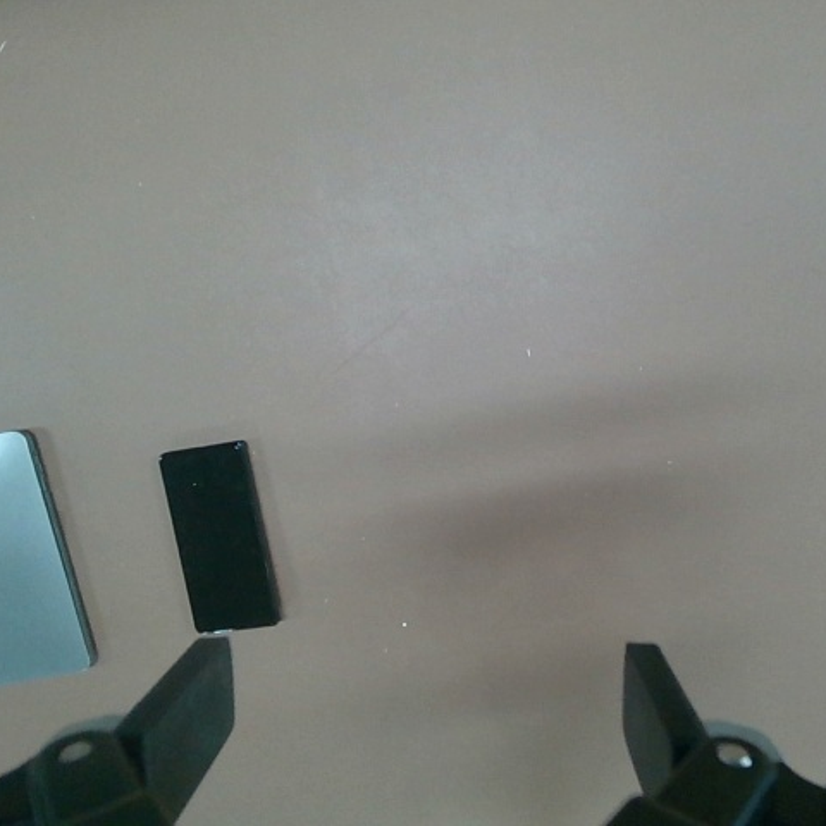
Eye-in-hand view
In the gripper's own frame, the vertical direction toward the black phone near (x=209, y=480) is down.
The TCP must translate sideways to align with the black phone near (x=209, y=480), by 21 cm left.
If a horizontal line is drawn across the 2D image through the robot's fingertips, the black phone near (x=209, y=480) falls above it.
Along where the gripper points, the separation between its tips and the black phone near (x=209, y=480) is 38 cm.
